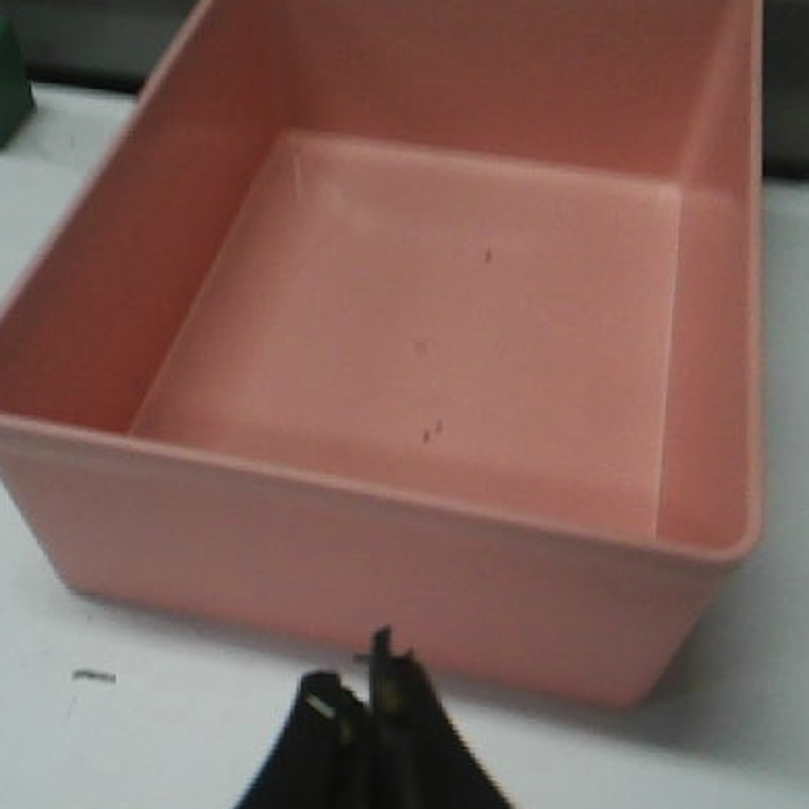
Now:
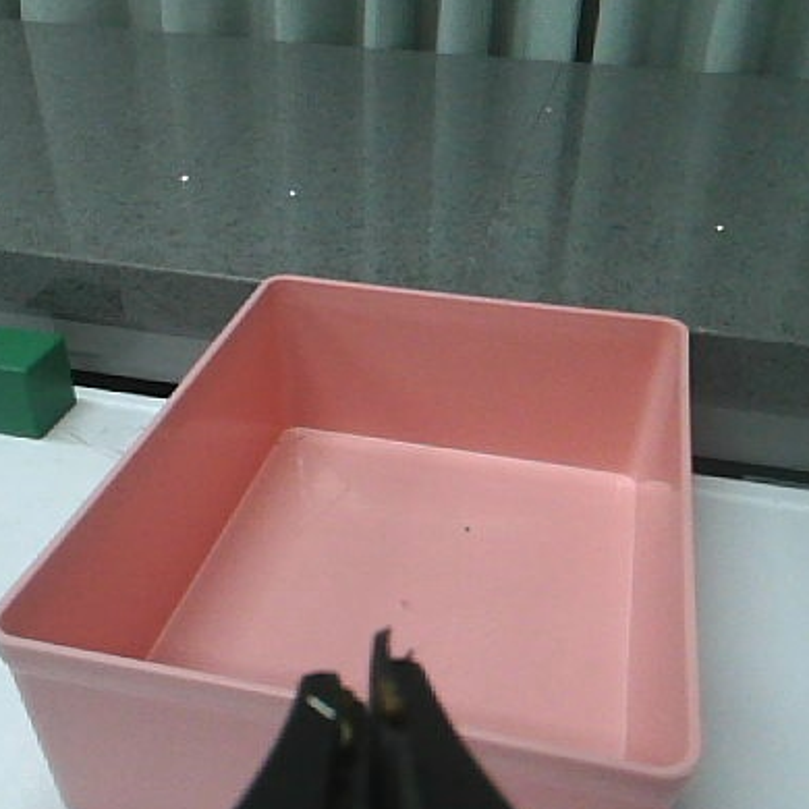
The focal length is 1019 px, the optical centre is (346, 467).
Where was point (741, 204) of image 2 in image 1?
out of view
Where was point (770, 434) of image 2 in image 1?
out of view
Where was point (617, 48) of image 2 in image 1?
out of view
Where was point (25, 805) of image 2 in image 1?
[20, 577]
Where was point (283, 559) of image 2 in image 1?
[282, 295]
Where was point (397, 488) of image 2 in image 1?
[409, 206]
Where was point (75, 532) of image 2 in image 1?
[36, 285]
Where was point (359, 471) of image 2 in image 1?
[366, 186]
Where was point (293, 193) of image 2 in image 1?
out of view
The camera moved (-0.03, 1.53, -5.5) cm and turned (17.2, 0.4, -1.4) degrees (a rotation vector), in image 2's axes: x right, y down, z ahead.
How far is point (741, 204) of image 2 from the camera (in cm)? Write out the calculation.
Match in image 1: out of view, so can't triangulate
Estimated depth ≈ 73.4 cm
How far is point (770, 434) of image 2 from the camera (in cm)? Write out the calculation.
Match in image 1: out of view, so can't triangulate
Estimated depth ≈ 60.0 cm
